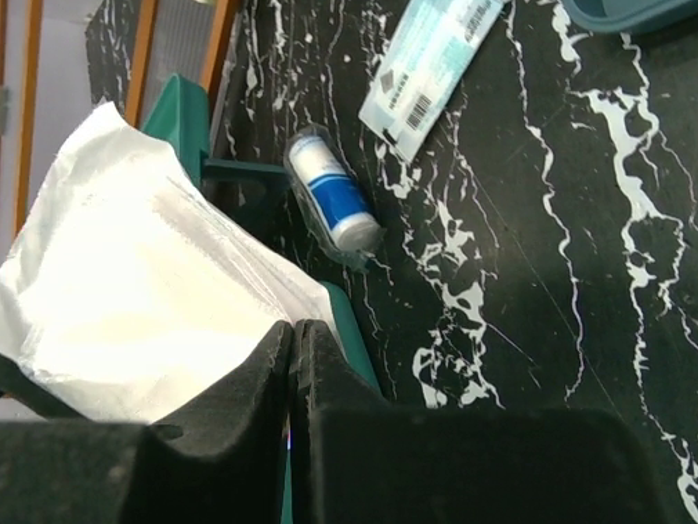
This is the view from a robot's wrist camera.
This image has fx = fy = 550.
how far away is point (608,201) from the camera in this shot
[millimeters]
246 millimeters

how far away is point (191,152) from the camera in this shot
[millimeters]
343 millimeters

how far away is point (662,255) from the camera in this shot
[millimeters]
231 millimeters

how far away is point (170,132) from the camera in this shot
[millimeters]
423 millimeters

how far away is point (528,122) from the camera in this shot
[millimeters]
273 millimeters

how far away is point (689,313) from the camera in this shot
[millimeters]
224 millimeters

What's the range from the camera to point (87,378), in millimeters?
158 millimeters

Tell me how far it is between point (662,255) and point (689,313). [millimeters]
25 millimeters

